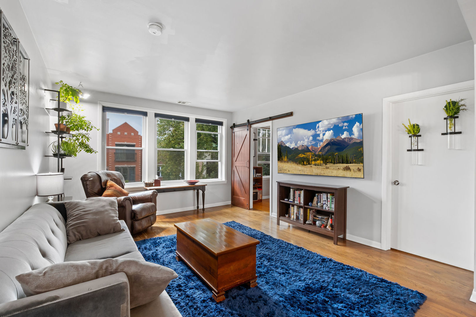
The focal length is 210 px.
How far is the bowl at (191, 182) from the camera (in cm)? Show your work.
Edges: (184, 181), (199, 181)
True span: about 34.4 cm
Span in pixels = 199 - 184 = 15 px
Distance = focal length * true span / span in pixels = 210 * 34.4 / 15 = 481.6 cm
